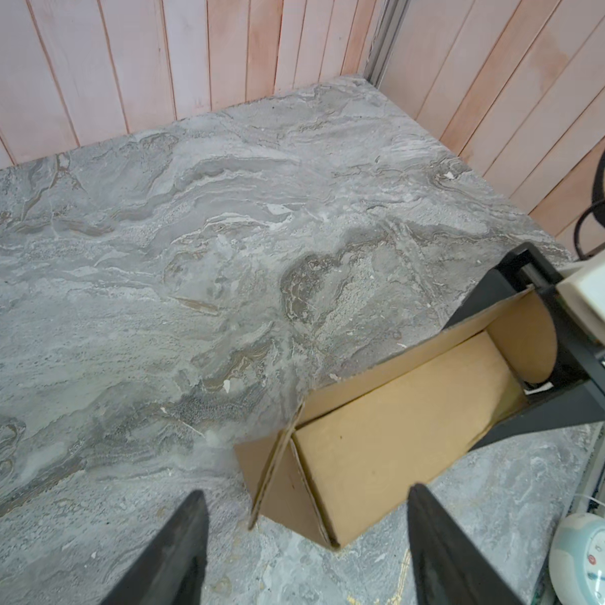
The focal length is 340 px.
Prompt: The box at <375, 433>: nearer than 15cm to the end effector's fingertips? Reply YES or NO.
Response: YES

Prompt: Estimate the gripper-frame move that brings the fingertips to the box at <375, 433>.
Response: right: 3.1cm, down: 3.3cm, forward: 5.5cm

